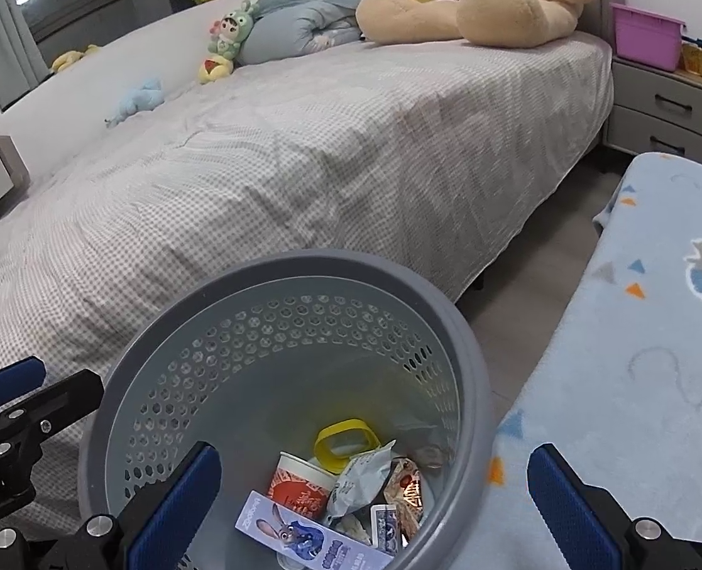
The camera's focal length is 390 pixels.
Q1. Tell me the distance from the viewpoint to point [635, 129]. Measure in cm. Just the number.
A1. 94

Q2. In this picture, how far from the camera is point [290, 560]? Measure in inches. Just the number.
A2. 13

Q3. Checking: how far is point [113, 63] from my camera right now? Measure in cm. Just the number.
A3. 124

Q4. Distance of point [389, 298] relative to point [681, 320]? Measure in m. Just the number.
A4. 0.21

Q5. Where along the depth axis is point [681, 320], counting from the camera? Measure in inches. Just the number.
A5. 7

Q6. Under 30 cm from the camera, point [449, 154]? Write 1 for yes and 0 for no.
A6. 0

